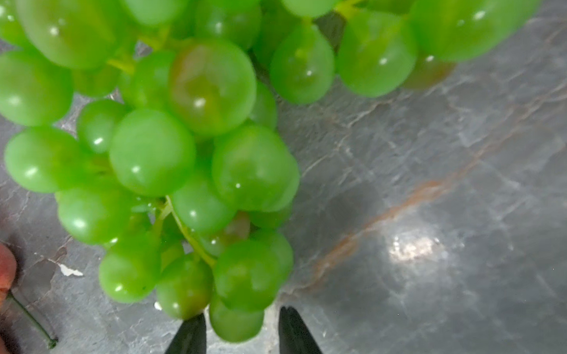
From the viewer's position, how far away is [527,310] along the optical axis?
0.328ft

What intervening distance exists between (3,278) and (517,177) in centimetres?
22.5

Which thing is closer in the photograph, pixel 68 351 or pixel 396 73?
pixel 396 73

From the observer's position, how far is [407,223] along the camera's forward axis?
100 mm

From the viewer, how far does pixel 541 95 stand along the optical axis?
90mm

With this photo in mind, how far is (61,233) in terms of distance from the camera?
124 mm

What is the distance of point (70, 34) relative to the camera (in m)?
0.046

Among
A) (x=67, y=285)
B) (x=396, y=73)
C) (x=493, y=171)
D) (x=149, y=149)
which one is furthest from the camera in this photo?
(x=67, y=285)

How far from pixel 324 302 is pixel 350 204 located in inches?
1.52

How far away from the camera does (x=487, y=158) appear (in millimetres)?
94

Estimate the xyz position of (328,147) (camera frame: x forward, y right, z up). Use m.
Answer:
(0.100, 0.016, 0.010)

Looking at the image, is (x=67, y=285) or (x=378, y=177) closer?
(x=378, y=177)

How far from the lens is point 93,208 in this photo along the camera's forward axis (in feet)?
0.204

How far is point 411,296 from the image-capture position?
10.4cm

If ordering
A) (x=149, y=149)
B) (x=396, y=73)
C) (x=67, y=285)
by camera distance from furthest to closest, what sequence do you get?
1. (x=67, y=285)
2. (x=396, y=73)
3. (x=149, y=149)

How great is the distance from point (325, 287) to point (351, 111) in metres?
0.063

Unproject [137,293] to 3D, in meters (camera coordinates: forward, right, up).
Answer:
(0.071, -0.042, -0.032)

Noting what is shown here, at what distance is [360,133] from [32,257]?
18.0cm

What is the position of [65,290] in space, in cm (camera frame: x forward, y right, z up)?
(12.9, -12.0, -5.9)

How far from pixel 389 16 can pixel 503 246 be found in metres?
0.078

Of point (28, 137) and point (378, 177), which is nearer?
point (28, 137)

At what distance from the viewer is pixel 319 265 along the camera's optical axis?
10.7cm
